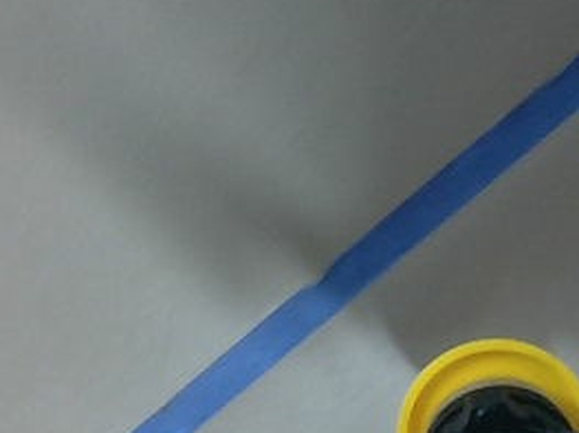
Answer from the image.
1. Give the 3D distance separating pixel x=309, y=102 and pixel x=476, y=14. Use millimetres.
45 millimetres
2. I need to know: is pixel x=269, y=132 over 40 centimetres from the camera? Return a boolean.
False
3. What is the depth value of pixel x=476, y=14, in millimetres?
239 millimetres
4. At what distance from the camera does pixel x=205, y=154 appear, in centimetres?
25.3 centimetres
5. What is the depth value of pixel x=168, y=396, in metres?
0.264 metres
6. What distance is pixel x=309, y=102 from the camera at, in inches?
9.8 inches
